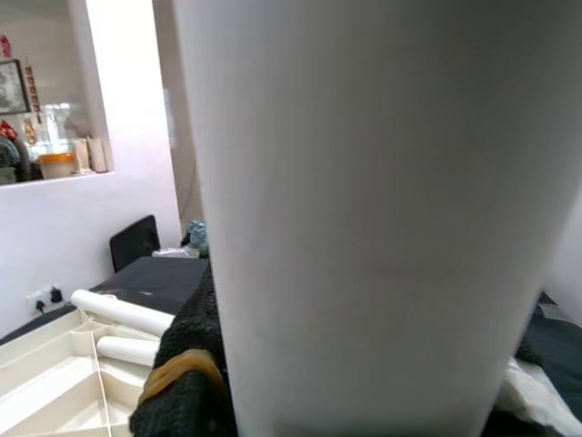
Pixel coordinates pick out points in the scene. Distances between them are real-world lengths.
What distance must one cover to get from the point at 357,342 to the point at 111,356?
44.9 centimetres

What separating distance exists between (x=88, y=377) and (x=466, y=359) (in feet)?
1.421

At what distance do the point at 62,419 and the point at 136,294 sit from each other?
1.041 feet

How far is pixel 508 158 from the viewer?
0.176 feet

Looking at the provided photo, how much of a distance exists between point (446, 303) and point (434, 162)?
0.079 feet

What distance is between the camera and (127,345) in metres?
0.421

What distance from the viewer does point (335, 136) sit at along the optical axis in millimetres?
54

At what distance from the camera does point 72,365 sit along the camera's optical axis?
17.05 inches

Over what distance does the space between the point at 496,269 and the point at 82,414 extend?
0.413 m

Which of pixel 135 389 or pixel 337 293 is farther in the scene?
pixel 135 389

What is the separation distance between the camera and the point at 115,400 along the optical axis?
0.362m

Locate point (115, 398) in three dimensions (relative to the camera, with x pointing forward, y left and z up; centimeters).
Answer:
(36.4, 18.0, -19.2)

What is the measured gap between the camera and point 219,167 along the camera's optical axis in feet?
0.201

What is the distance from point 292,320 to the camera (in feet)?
0.210

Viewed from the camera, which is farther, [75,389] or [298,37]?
[75,389]

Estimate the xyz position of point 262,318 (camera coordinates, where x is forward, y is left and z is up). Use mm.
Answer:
(66, 6, -20)

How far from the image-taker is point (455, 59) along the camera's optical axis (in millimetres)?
51

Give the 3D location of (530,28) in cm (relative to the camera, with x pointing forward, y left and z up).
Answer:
(5.0, -3.2, 2.4)

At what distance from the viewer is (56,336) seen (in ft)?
1.590

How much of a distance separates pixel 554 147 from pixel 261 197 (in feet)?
0.147
